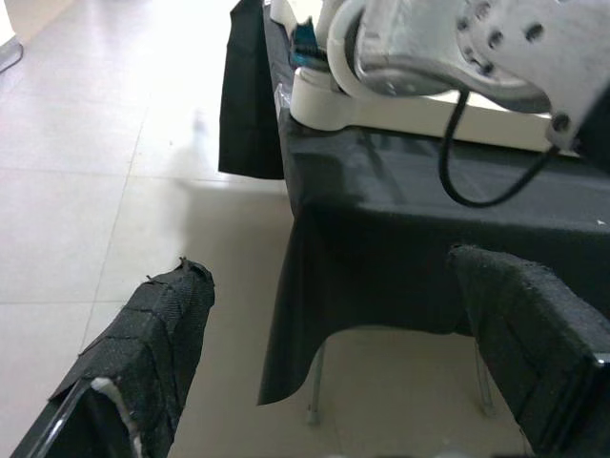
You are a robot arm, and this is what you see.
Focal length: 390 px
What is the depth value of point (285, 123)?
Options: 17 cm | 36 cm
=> 36 cm
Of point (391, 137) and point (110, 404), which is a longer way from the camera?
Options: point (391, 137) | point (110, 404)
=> point (391, 137)
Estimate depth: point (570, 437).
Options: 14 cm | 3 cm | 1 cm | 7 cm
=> 7 cm
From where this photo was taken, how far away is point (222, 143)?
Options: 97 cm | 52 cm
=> 97 cm
